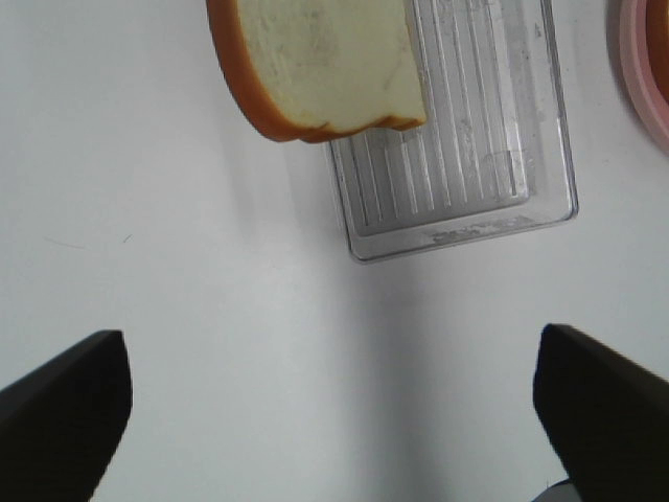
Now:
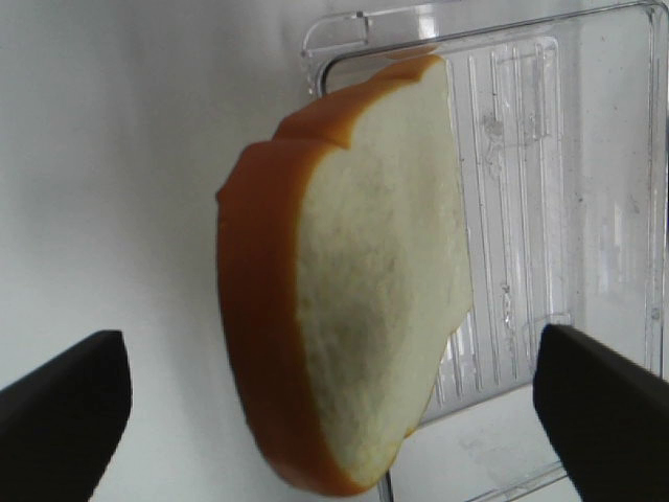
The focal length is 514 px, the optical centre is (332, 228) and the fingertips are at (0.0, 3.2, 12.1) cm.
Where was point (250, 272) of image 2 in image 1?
out of view
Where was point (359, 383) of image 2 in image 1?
[279, 52]
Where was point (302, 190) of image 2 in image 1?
out of view
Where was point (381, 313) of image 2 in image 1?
[301, 33]
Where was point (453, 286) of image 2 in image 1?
[392, 81]
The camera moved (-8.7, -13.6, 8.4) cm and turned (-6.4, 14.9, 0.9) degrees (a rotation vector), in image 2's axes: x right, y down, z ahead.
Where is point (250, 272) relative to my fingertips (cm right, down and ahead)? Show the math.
Same point in image 1: out of view, so can't triangulate
Estimated depth ~ 10.3 cm
Right of the camera = (x - centre x) * depth / focal length = (250 - 332) * 10.3 / 514 = -1.6 cm
Down from the camera = (y - centre y) * depth / focal length = (272 - 228) * 10.3 / 514 = 0.9 cm
Offset = (right, down, depth) - fingertips = (-1.6, 0.9, 10.3) - (0.0, 3.2, 12.1) = (-1.6, -2.3, -1.8) cm
Would the fingertips close on that exact spot? no
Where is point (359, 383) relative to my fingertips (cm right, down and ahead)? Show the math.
Same point in image 1: (279, 52)
Lens distortion: small
Corrected for the turn = (279, 52) rotated by (6.4, -14.9, -0.9) degrees = (127, -28)
Parallax in y = -28 - 383 = -411 px
Pixels from centre = -28 - 228 = -256 px
Depth = (focal length * move down - pixels from centre * move ahead) / parallax = (514 * (-13.6) - (-256) * 8.4) / (-411) = (-6990.4 - (-2150.4)) / (-411) = -4840 / (-411) = 11.8 cm
Right of the camera = (x - centre x) * depth / focal length = (359 - 332) * 11.8 / 514 = 0.6 cm
Down from the camera = (y - centre y) * depth / focal length = (383 - 228) * 11.8 / 514 = 3.6 cm
Offset = (right, down, depth) - fingertips = (0.6, 3.6, 11.8) - (0.0, 3.2, 12.1) = (0.6, 0.4, -0.3) cm
Would the fingertips close on that exact spot? yes
